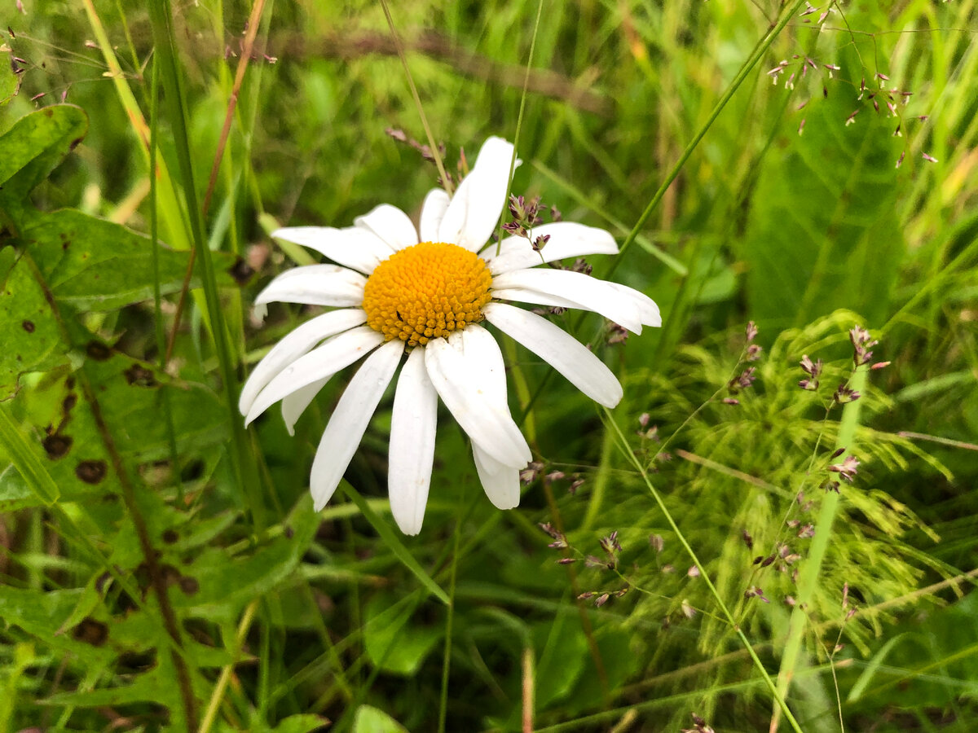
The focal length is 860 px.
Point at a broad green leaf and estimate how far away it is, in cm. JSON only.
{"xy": [826, 218], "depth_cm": 15.0}
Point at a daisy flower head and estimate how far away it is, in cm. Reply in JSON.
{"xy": [435, 331], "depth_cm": 11.0}
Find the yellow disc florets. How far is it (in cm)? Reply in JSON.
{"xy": [426, 292], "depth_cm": 11.0}
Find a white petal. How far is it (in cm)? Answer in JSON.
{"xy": [411, 444], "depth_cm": 10.4}
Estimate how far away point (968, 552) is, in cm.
12.8
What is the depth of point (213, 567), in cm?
12.8
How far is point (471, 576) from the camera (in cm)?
15.2
